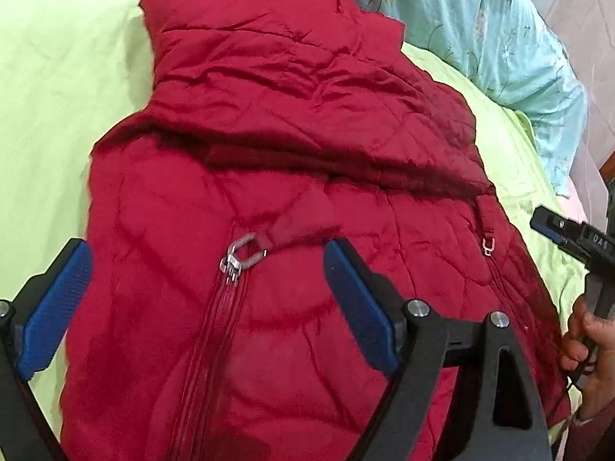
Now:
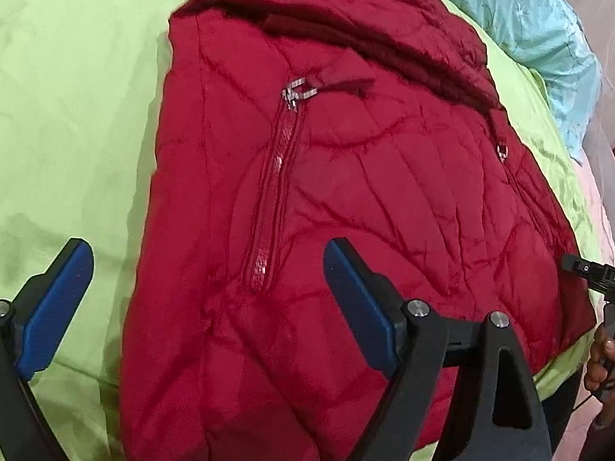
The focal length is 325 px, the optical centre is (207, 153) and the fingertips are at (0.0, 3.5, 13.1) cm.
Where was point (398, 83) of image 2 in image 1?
[372, 203]
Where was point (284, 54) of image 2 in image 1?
[228, 197]
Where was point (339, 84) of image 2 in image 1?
[294, 240]
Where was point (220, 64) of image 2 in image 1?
[144, 234]
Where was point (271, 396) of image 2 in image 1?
out of view
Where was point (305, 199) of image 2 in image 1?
[238, 399]
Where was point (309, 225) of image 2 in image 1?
[241, 425]
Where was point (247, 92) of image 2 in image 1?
[175, 272]
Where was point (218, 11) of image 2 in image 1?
[151, 139]
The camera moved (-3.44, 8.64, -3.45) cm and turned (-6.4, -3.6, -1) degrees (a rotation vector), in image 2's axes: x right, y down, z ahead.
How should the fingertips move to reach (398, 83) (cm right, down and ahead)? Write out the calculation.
Match in image 1: (372, 203)
Lens distortion: too large to triangulate
Estimated depth ≈ 26.7 cm
Right of the camera ≈ 18.4 cm
Down from the camera ≈ -6.8 cm
Offset = (right, down, depth) − fingertips = (18.4, -6.8, 26.7) − (0.0, 3.5, 13.1) = (18.4, -10.3, 13.6) cm
Between the fingers? no
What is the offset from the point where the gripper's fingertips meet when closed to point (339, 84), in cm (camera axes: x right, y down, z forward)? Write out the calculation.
Match in image 1: (294, 240)
Lens distortion: too large to triangulate
Estimated depth ≈ 22.9 cm
Right of the camera ≈ 10.0 cm
Down from the camera ≈ -5.3 cm
Offset = (right, down, depth) − fingertips = (10.0, -5.3, 22.9) − (0.0, 3.5, 13.1) = (10.0, -8.8, 9.8) cm
Between the fingers? no
